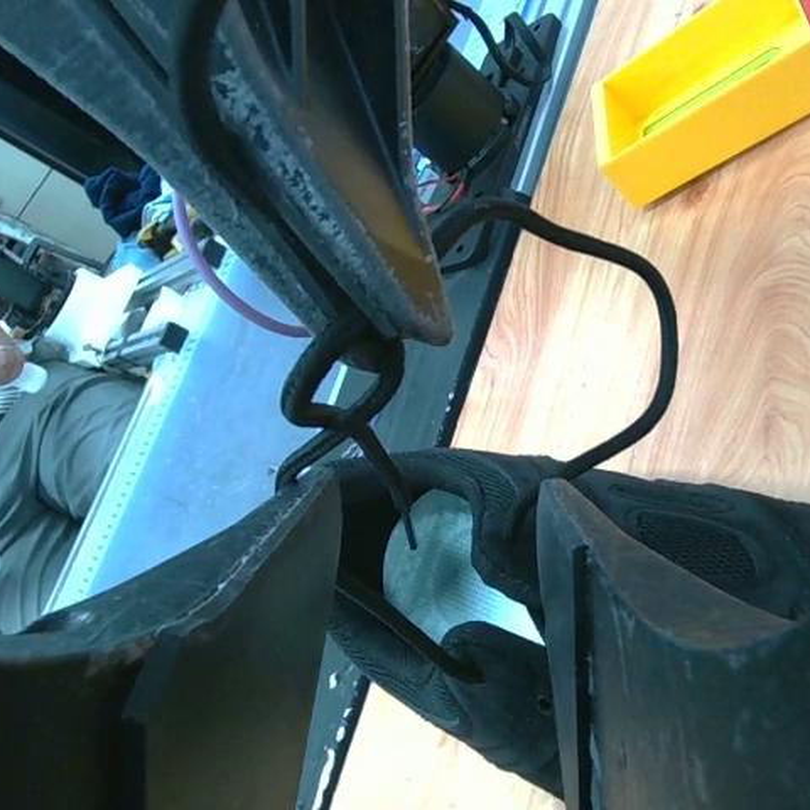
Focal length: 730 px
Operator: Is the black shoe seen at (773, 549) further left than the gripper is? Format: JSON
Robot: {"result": false}
